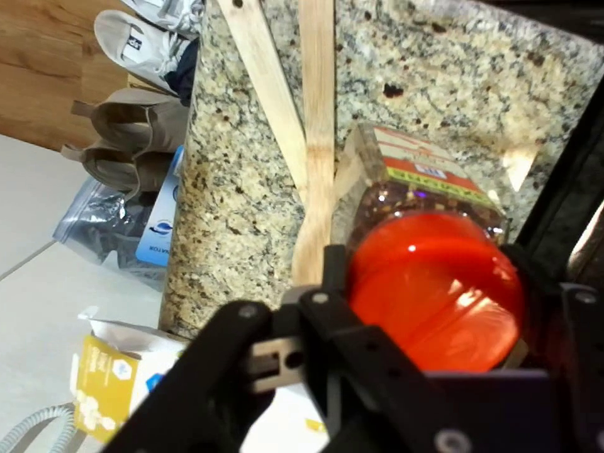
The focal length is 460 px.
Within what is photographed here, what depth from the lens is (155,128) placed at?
0.692 metres

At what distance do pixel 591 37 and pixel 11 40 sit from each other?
1416 millimetres

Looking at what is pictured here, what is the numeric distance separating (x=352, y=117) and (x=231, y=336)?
0.865 ft

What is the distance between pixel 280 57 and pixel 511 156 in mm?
185

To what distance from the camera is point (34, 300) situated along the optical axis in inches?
33.50

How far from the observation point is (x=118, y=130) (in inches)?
28.43

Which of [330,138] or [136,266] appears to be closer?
[330,138]

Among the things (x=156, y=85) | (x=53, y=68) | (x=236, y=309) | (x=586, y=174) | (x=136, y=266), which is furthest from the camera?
(x=53, y=68)

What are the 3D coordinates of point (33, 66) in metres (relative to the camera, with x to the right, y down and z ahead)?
(-0.710, -0.427, 1.298)

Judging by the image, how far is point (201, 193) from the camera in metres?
0.394

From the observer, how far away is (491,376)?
94 millimetres

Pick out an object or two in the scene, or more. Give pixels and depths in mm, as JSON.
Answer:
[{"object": "wooden utensils", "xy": [318, 126], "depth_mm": 339}, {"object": "speckled tabletop", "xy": [470, 88], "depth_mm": 318}]

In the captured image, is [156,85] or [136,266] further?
[136,266]

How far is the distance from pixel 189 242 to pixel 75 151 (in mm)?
420

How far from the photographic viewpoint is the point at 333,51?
320mm

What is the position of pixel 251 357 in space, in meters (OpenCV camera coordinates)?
(-0.011, 0.031, 0.109)

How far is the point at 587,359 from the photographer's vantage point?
88 millimetres

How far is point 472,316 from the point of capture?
13.4 cm
